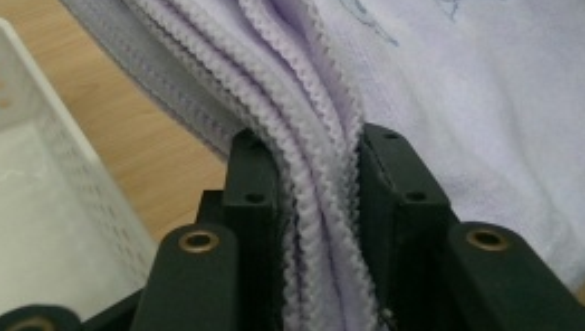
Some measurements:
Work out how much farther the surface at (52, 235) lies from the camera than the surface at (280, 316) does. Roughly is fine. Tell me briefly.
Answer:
Around 203 millimetres deeper.
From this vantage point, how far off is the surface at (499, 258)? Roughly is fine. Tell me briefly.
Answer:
Roughly 68 millimetres from the viewpoint.
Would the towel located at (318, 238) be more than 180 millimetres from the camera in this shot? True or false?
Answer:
false
